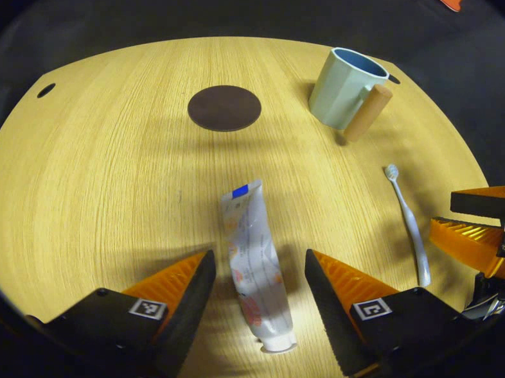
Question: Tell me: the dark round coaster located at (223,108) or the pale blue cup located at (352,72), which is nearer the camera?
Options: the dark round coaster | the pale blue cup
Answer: the pale blue cup

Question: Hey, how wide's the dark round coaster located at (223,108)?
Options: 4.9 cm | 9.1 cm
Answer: 9.1 cm

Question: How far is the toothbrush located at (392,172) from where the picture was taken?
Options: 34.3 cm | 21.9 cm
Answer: 21.9 cm

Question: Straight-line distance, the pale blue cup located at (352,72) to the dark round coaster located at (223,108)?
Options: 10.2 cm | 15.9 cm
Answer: 15.9 cm

